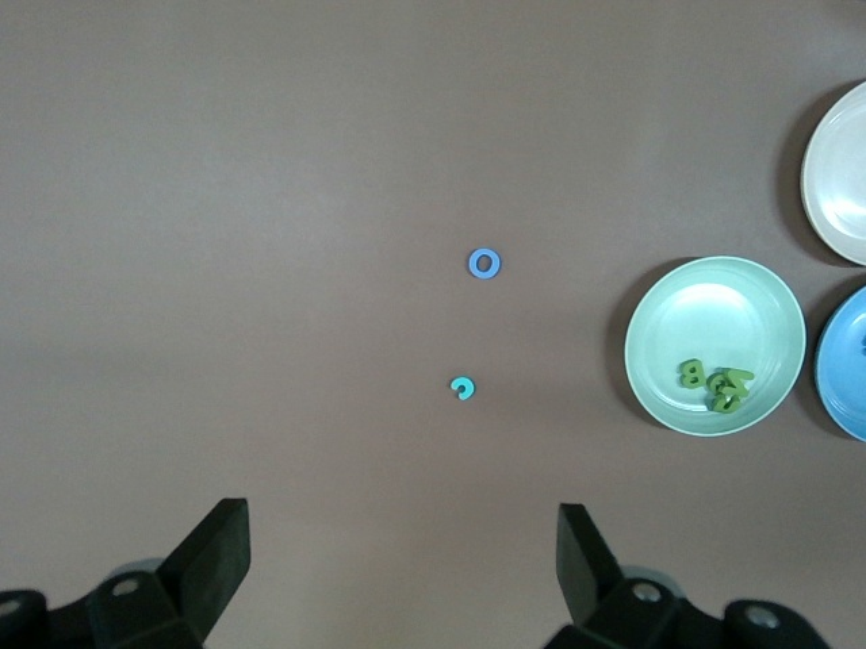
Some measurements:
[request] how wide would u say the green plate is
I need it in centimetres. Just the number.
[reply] 19.8
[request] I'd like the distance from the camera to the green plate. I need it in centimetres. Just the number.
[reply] 58.1
